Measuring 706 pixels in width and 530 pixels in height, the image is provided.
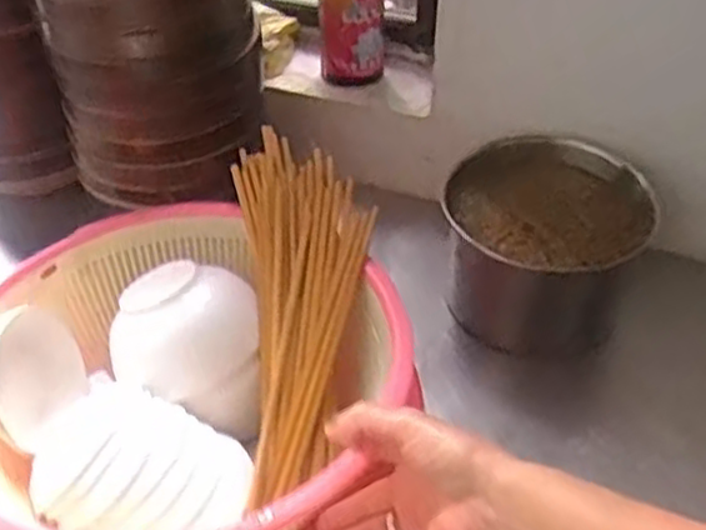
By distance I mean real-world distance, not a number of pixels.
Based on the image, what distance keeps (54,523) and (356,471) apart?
0.200m

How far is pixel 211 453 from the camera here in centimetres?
54.8

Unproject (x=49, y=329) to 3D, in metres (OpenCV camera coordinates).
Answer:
(-0.216, 0.046, 0.606)

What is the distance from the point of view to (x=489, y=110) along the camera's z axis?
84.9 cm

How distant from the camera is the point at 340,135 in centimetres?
88.8

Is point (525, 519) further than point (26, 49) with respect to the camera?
No

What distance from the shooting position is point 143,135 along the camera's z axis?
729mm

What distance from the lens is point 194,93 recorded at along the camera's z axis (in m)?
0.711

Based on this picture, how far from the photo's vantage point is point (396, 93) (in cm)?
88.2

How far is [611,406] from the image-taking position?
703mm

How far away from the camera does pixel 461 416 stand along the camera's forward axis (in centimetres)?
69.8

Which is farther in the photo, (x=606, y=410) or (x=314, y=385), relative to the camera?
(x=606, y=410)

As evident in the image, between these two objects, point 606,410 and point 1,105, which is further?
point 1,105

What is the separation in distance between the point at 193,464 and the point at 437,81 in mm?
453

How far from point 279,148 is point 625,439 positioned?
0.356m

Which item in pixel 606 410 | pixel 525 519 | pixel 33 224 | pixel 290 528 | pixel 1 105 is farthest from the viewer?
pixel 33 224

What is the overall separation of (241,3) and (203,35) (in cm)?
4.3

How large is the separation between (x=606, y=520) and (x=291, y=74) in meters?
0.619

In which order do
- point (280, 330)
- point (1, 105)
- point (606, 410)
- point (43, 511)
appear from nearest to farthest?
point (43, 511) → point (280, 330) → point (606, 410) → point (1, 105)

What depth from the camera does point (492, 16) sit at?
791mm

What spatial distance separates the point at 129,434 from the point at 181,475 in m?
0.044

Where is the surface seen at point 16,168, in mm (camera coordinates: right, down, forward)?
(-337, -97, 853)

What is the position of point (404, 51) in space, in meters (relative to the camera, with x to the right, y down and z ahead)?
(0.056, -0.235, 0.939)
